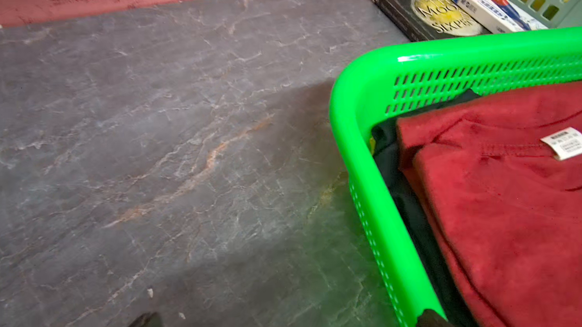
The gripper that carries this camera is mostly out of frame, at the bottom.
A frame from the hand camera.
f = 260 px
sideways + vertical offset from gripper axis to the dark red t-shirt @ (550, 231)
It's 17.3 cm to the right and 2.1 cm down in the gripper's frame.
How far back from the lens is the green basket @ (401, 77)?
Estimated at 20.1 cm.
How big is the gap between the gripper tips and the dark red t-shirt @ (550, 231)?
Something like 19.0 cm.
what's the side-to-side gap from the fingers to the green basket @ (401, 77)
8.7 cm to the right, more or less.
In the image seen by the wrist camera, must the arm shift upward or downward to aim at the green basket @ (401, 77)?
Needs to go up.
